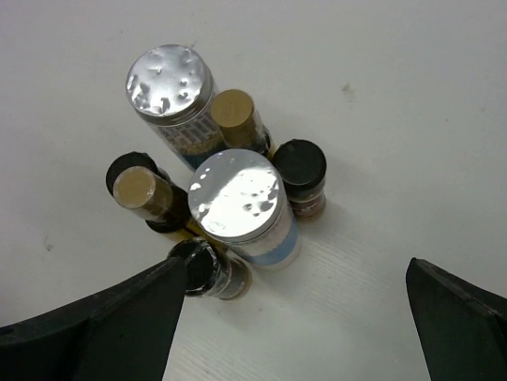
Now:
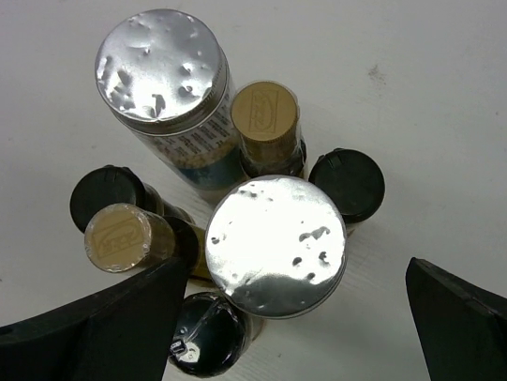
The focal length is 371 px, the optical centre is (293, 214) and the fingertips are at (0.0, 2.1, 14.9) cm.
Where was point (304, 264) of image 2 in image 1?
[253, 208]
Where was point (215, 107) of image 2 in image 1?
[202, 107]
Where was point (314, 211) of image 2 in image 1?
[259, 172]
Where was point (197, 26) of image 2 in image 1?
[192, 55]
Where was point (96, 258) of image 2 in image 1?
[119, 199]
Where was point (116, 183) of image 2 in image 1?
[137, 162]
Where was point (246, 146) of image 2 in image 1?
[223, 134]
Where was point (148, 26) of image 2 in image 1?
[161, 55]
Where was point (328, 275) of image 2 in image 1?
[267, 214]
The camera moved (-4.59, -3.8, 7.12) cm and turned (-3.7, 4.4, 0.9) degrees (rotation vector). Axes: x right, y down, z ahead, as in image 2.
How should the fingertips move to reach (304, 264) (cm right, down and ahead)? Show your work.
Same point in image 1: (253, 208)
Lens distortion: small
With the camera's turn undone = (253, 208) rotated by (3.7, -4.4, -0.9) degrees = (223, 185)
Shift in x = 223 - 304 = -81 px
Pixels from centre = 223 - 293 = -70 px
Depth = (focal length · move right - pixels from centre · move ahead) / shift = (371 · (-4.59) - (-70) · 7.12) / (-81) = (-1702.89 - (-498.4)) / (-81) = -1204.49 / (-81) = 14.9 cm
Right of the camera = (x - centre x) · depth / focal length = (304 - 293) · 14.9 / 371 = 0.4 cm
Down from the camera = (y - centre y) · depth / focal length = (264 - 214) · 14.9 / 371 = 2.0 cm
Offset = (right, down, depth) - fingertips = (0.4, 2.0, 14.9) - (0.0, 2.1, 14.9) = (0.4, -0.1, 0.0) cm
Between the fingers? yes
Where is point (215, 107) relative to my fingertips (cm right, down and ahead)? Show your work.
Same point in image 1: (202, 107)
Lens distortion: small
With the camera's turn undone = (202, 107) rotated by (3.7, -4.4, -0.9) degrees = (167, 79)
Shift in x = 167 - 215 = -48 px
Pixels from centre = 167 - 293 = -126 px
Depth = (focal length · move right - pixels from centre · move ahead) / shift = (371 · (-4.59) - (-126) · 7.12) / (-48) = (-1702.89 - (-897.12)) / (-48) = -805.77 / (-48) = 16.8 cm
Right of the camera = (x - centre x) · depth / focal length = (215 - 293) · 16.8 / 371 = -3.5 cm
Down from the camera = (y - centre y) · depth / focal length = (107 - 214) · 16.8 / 371 = -4.8 cm
Offset = (right, down, depth) - fingertips = (-3.5, -4.8, 16.8) - (0.0, 2.1, 14.9) = (-3.5, -6.9, 1.9) cm
Between the fingers? no
